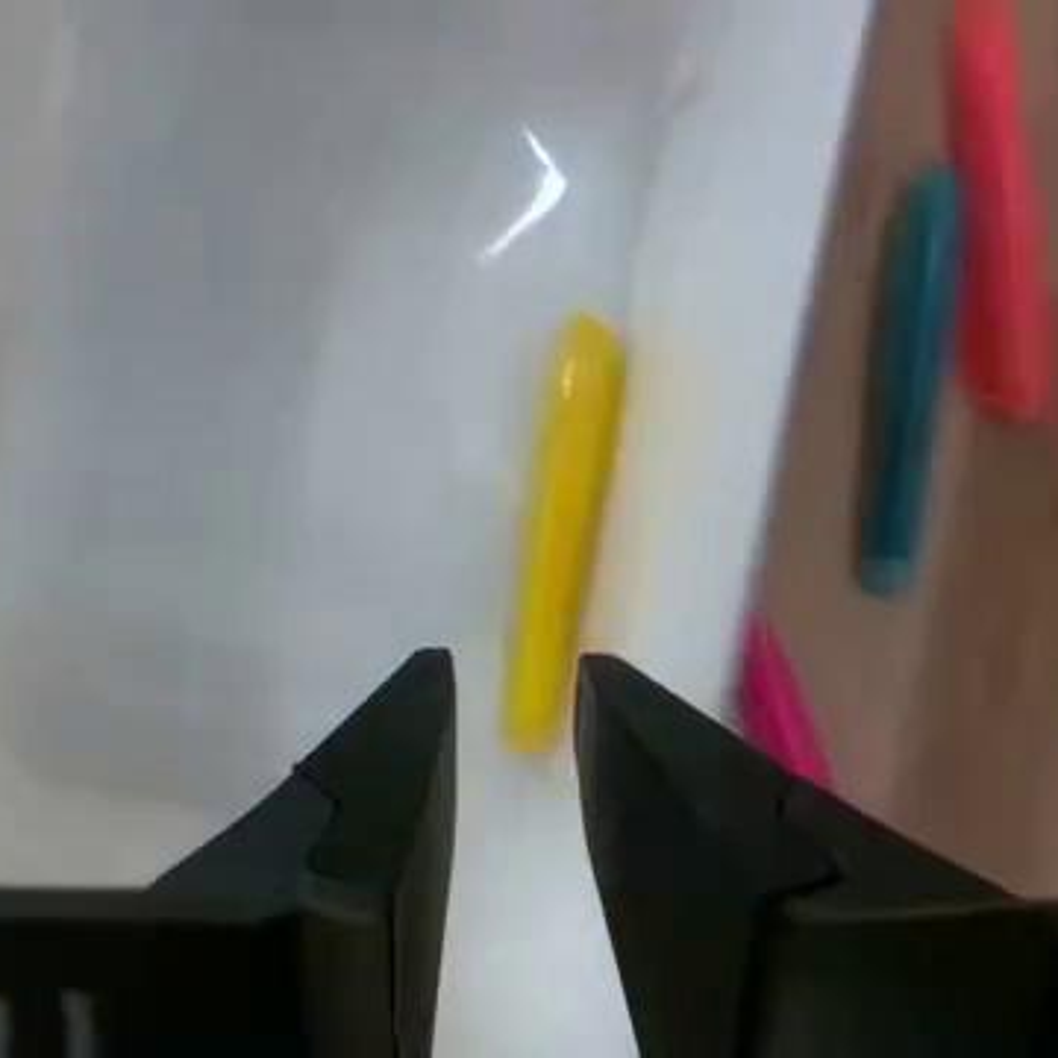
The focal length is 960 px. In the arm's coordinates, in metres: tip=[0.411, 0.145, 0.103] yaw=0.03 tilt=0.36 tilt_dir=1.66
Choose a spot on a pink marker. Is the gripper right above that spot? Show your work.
Pink marker: at (774, 715)
Spot straight below the gripper: (506, 633)
Offset right in the picture ≈ 0.055 m
Offset up in the picture ≈ -0.018 m
Picture right, in the arm's axes = (cos(yaw), sin(yaw)) = (cos(0.03), sin(0.03)) = (1.000, 0.030)
Picture up, in the arm's axes = (-sin(yaw), cos(yaw)) = (-0.030, 1.000)
Move = offset right × picture right + offset up × picture up = 0.055 × (1.000, 0.030) + (-0.018) × (-0.030, 1.000) = (0.056, -0.016) m
New position = tip + move = (0.411, 0.145) + (0.056, -0.016) = (0.467, 0.129) m
Length of the move = √(0.056² + (-0.016)²) = 0.058 m
Lined up (within 0.02 m)? 0.058 ≥ 0.02, so no
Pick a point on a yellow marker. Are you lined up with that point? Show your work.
Yellow marker: at (592, 354)
Spot straight below the gripper: (506, 633)
Offset right in the picture ≈ 0.017 m
Offset up in the picture ≈ 0.057 m
Picture right, in the arm's axes = (cos(yaw), sin(yaw)) = (cos(0.03), sin(0.03)) = (1.000, 0.030)
Picture up, in the arm's axes = (-sin(yaw), cos(yaw)) = (-0.030, 1.000)
Move = offset right × picture right + offset up × picture up = 0.017 × (1.000, 0.030) + 0.057 × (-0.030, 1.000) = (0.015, 0.058) m
New position = tip + move = (0.411, 0.145) + (0.015, 0.058) = (0.426, 0.203) m
Length of the move = √(0.015² + 0.058²) = 0.060 m
Lined up (within 0.02 m)? 0.060 ≥ 0.02, so no
